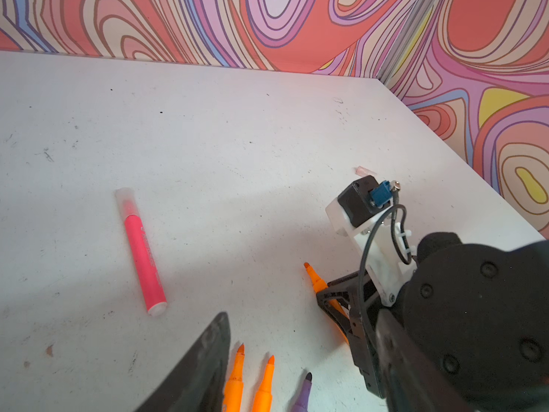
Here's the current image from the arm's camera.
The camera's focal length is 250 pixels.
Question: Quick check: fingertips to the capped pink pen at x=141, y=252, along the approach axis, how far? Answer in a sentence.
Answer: In the gripper's forward direction, the gap from the tips to the capped pink pen at x=141, y=252 measures 0.126 meters.

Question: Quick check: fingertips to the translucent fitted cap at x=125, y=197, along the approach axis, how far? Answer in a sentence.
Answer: In the gripper's forward direction, the gap from the tips to the translucent fitted cap at x=125, y=197 measures 0.179 meters.

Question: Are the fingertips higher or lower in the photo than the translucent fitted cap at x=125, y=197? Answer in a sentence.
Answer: In the photo, the fingertips appear lower than the translucent fitted cap at x=125, y=197.

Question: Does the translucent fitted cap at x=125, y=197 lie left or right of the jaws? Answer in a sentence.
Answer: With the gripper as reference, the translucent fitted cap at x=125, y=197 sits to the left.

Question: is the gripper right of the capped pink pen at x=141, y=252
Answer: Yes.

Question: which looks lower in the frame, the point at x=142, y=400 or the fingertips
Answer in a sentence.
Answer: In the frame, the point at x=142, y=400 appears lower than the fingertips.

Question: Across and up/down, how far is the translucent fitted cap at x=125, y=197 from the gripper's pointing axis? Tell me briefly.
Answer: Move 0.197 meters to the left and 0.048 meters down.

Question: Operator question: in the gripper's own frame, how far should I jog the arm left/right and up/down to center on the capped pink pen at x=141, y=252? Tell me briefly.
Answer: Go 0.157 meters to the left and 0.075 meters down.

